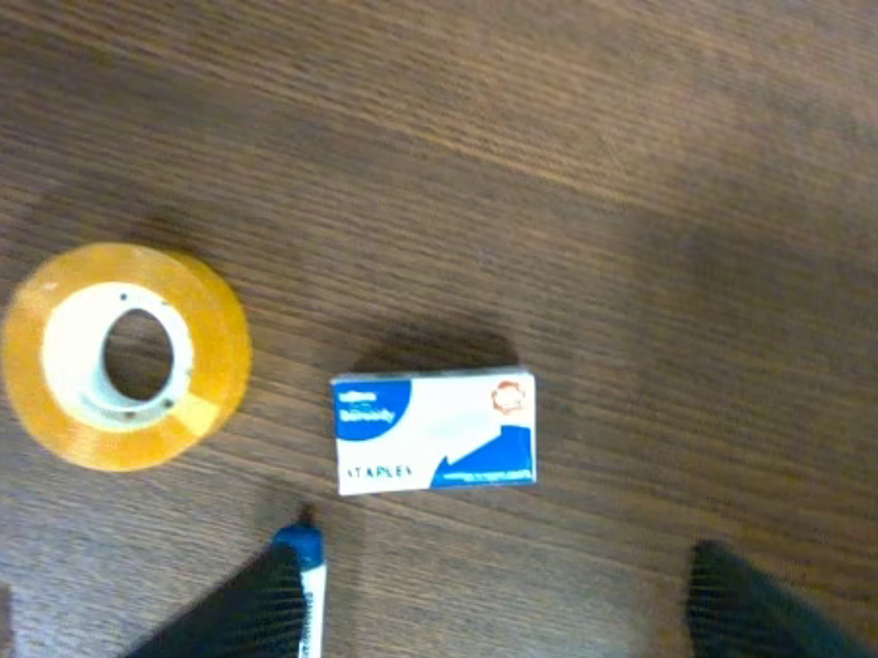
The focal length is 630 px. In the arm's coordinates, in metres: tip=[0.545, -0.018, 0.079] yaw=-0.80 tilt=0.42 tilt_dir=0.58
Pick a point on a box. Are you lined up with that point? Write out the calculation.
Box: pixel (436, 429)
Going straight down, the gripper lands at: (477, 468)
Gap right in the picture ≈ -0.011 m
Gap up in the picture ≈ 0.010 m
Picture right, in the arm's axes = (cos(yaw), sin(yaw)) = (cos(-0.80), sin(-0.80)) = (0.697, -0.717)
Picture up, in the arm's axes = (-sin(yaw), cos(yaw)) = (0.717, 0.697)
Move = gap right × picture right + gap up × picture up = -0.011 × (0.697, -0.717) + 0.010 × (0.717, 0.697) = (0.000, 0.015) m
New position = tip + move = (0.545, -0.018) + (0.000, 0.015) = (0.545, -0.003) m
Length of the move = √(0.000² + 0.015²) = 0.015 m
Lined up (within 0.02 m)? 0.015 < 0.02, so yes
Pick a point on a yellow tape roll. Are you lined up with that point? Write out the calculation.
Yellow tape roll: pixel (111, 433)
Going straight down, the gripper lands at: (477, 468)
Gap right in the picture ≈ -0.091 m
Gap up in the picture ≈ 0.010 m
Picture right, in the arm's axes = (cos(yaw), sin(yaw)) = (cos(-0.80), sin(-0.80)) = (0.697, -0.717)
Picture up, in the arm's axes = (-sin(yaw), cos(yaw)) = (0.717, 0.697)
Move = gap right × picture right + gap up × picture up = -0.091 × (0.697, -0.717) + 0.010 × (0.717, 0.697) = (-0.056, 0.072) m
New position = tip + move = (0.545, -0.018) + (-0.056, 0.072) = (0.489, 0.054) m
Length of the move = √((-0.056)² + 0.072²) = 0.091 m
Lined up (within 0.02 m)? 0.091 ≥ 0.02, so no
